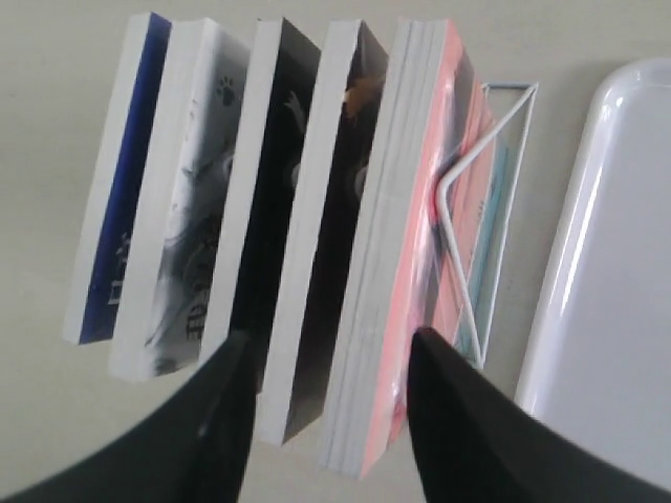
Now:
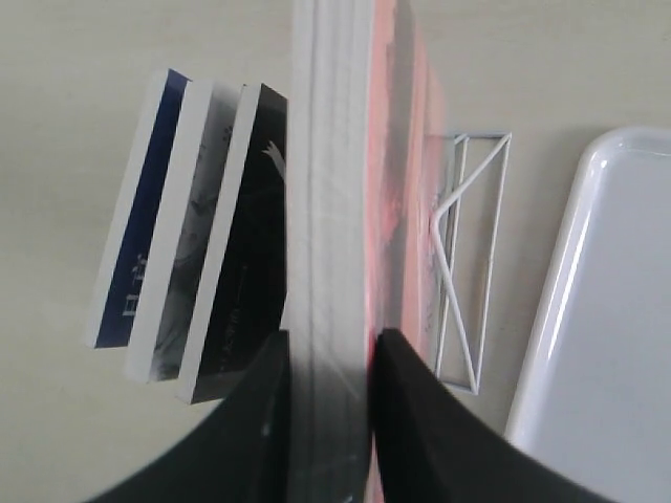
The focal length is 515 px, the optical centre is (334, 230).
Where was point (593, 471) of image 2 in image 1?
[611, 434]
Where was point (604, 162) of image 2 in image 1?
[620, 100]
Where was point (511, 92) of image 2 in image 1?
[514, 28]
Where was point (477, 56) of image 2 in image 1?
out of view
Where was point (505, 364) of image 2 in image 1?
[514, 325]
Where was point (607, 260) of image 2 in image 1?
[624, 208]
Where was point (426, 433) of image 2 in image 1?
on the gripper
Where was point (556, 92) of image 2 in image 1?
[564, 25]
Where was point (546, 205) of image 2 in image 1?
[556, 152]
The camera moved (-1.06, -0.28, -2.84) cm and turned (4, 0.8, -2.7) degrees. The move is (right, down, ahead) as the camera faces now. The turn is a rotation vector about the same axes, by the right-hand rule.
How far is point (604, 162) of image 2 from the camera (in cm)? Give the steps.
In image 1: (620, 100)
Lens distortion: small
With the camera's turn undone = (620, 100) rotated by (-4, -0.8, 2.7) degrees = (612, 152)
Parallax in y = 152 - 162 = -10 px
Pixels from centre = 152 - 230 = -78 px
Depth = (focal length * move down - pixels from centre * move ahead) / parallax = (515 * (-0.28) - (-78) * (-2.84)) / (-10) = (-144.2 - 221.52) / (-10) = -365.72 / (-10) = 36.6 cm
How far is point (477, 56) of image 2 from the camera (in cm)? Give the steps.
In image 1: out of view, so can't triangulate
Depth ≈ 41.3 cm
